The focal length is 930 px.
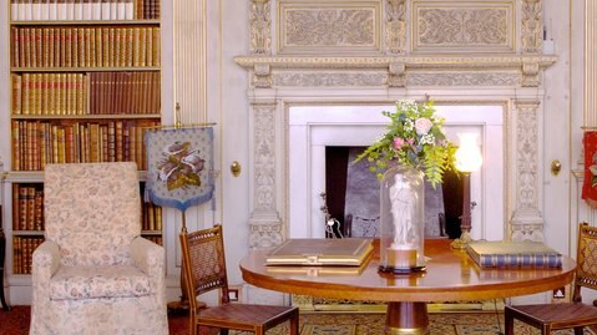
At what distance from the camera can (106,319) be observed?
562 centimetres

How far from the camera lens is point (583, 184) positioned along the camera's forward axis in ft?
21.2

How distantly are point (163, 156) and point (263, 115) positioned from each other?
800 millimetres

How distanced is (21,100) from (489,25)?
347 centimetres

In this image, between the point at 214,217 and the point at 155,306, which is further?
the point at 214,217

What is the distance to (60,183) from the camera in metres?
6.15

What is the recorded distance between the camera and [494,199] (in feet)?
22.3

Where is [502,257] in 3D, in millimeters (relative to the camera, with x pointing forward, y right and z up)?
(4259, 941, -414)

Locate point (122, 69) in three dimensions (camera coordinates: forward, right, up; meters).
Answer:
(6.96, -1.27, 0.72)

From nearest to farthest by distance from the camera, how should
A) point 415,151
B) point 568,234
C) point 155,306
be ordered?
point 415,151
point 155,306
point 568,234

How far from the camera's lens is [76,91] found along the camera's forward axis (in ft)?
23.0

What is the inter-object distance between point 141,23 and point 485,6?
2509 mm

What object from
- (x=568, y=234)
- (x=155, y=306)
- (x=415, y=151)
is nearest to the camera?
(x=415, y=151)

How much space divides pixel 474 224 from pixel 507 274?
272cm

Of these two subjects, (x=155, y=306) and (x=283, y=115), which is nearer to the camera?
(x=155, y=306)

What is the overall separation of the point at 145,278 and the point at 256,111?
5.65 ft

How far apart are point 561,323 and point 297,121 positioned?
120 inches

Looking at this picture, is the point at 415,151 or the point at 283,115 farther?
the point at 283,115

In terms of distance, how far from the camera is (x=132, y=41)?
6966mm

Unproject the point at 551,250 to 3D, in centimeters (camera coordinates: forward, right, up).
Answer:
(433, 119, -39)

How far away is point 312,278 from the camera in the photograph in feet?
13.6

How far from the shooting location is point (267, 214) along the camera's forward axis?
6.82 meters

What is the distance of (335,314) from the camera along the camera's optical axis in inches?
254
